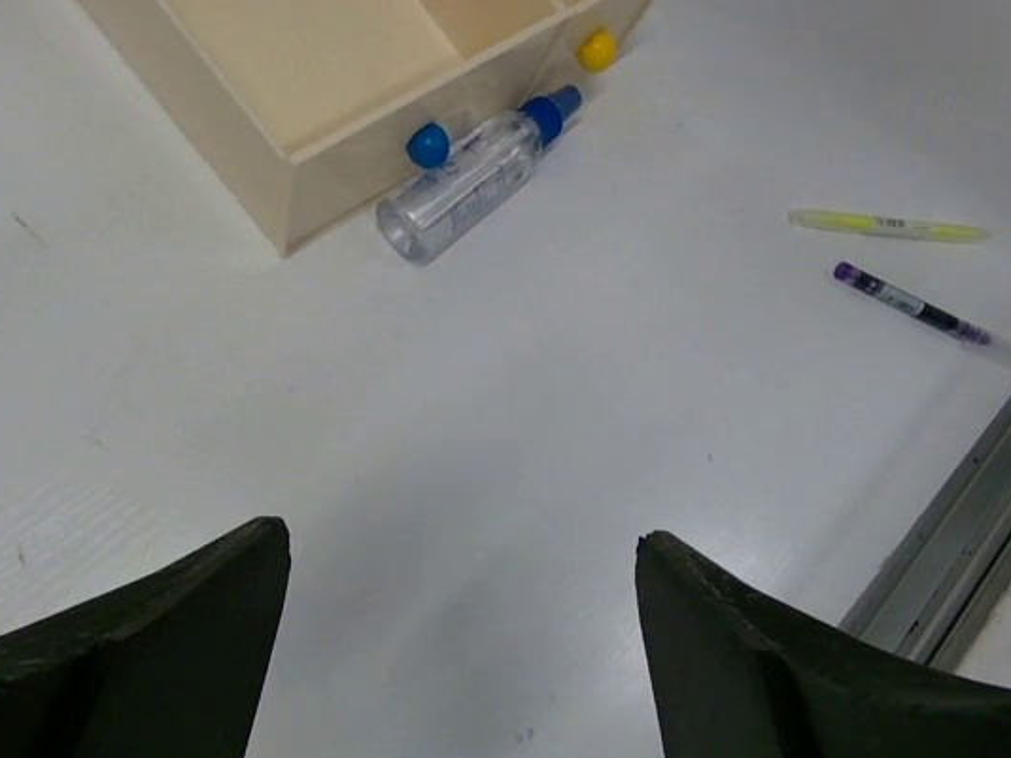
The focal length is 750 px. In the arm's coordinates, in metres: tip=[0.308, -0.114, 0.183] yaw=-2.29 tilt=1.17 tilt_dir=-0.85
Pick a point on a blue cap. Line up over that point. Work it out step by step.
Blue cap: pixel (543, 120)
Spot straight below the gripper: (351, 605)
Gap right in the image ≈ 0.075 m
Gap up in the image ≈ 0.233 m
Image right, in the arm's axes = (cos(yaw), sin(yaw)) = (cos(-2.29), sin(-2.29)) = (-0.659, -0.752)
Image up, in the arm's axes = (-sin(yaw), cos(yaw)) = (0.752, -0.659)
Move = gap right × image right + gap up × image up = 0.075 × (-0.659, -0.752) + 0.233 × (0.752, -0.659) = (0.126, -0.210) m
Target = tip + move = (0.308, -0.114) + (0.126, -0.210) = (0.434, -0.324) m
Distance to move = √(0.126² + (-0.210)²) = 0.245 m
Lined up before the move (within 0.02 m)? 0.245 ≥ 0.02, so no
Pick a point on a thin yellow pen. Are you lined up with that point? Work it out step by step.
Thin yellow pen: pixel (887, 227)
Spot straight below the gripper: (351, 605)
Gap right in the image ≈ 0.306 m
Gap up in the image ≈ 0.233 m
Image right, in the arm's axes = (cos(yaw), sin(yaw)) = (cos(-2.29), sin(-2.29)) = (-0.659, -0.752)
Image up, in the arm's axes = (-sin(yaw), cos(yaw)) = (0.752, -0.659)
Move = gap right × image right + gap up × image up = 0.306 × (-0.659, -0.752) + 0.233 × (0.752, -0.659) = (-0.026, -0.384) m
Target = tip + move = (0.308, -0.114) + (-0.026, -0.384) = (0.282, -0.498) m
Distance to move = √((-0.026)² + (-0.384)²) = 0.385 m
Lined up (within 0.02 m)? 0.385 ≥ 0.02, so no
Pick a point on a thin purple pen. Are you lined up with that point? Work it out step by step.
Thin purple pen: pixel (913, 303)
Spot straight below the gripper: (351, 605)
Gap right in the image ≈ 0.318 m
Gap up in the image ≈ 0.185 m
Image right, in the arm's axes = (cos(yaw), sin(yaw)) = (cos(-2.29), sin(-2.29)) = (-0.659, -0.752)
Image up, in the arm's axes = (-sin(yaw), cos(yaw)) = (0.752, -0.659)
Move = gap right × image right + gap up × image up = 0.318 × (-0.659, -0.752) + 0.185 × (0.752, -0.659) = (-0.070, -0.361) m
Target = tip + move = (0.308, -0.114) + (-0.070, -0.361) = (0.238, -0.475) m
Distance to move = √((-0.070)² + (-0.361)²) = 0.368 m
Lined up (within 0.02 m)? 0.368 ≥ 0.02, so no
